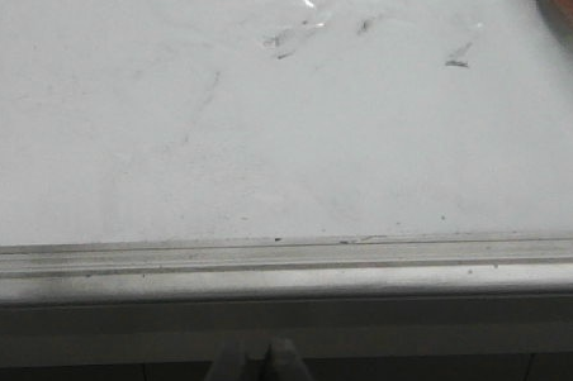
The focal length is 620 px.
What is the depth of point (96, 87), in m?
0.213
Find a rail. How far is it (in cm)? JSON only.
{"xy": [255, 268], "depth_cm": 20.4}
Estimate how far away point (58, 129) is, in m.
0.211
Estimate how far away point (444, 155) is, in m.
0.208
